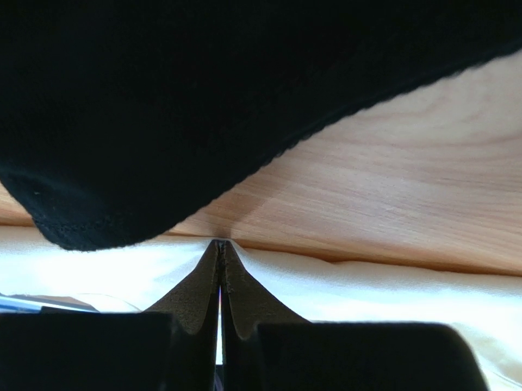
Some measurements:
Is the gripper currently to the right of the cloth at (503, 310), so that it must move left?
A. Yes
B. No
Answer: B
